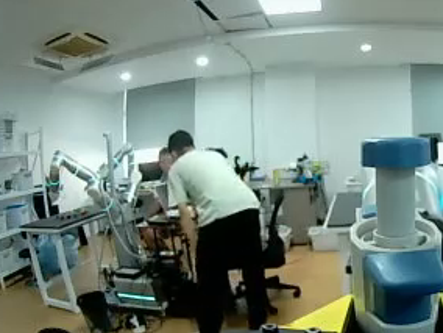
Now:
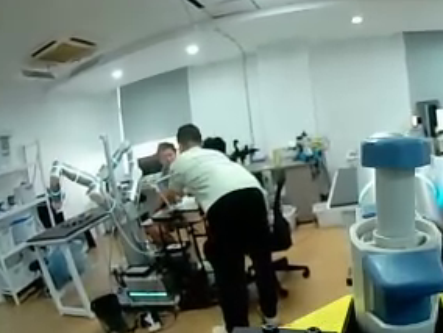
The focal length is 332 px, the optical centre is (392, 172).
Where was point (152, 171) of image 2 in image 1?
[151, 178]
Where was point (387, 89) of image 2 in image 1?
[390, 119]
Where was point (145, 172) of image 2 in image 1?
[145, 178]
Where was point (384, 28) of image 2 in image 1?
[392, 58]
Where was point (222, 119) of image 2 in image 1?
[225, 134]
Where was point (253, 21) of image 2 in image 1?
[264, 39]
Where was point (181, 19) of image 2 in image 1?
[195, 29]
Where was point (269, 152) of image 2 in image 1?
[268, 171]
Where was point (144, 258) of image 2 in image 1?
[135, 261]
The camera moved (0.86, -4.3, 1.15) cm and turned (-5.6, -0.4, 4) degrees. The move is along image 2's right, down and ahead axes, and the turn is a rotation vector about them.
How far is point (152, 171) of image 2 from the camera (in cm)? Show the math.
Same point in image 1: (151, 178)
Lens distortion: too large to triangulate
Depth by eye: about 408.7 cm
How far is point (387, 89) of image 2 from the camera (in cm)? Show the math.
Same point in image 1: (390, 119)
Lens distortion: small
Corrected for the turn = (390, 119) rotated by (5.6, 0.4, -4) degrees = (387, 85)
Parallax in y = 85 - 89 = -4 px, too small to triangulate
Depth by eye: about 533.0 cm
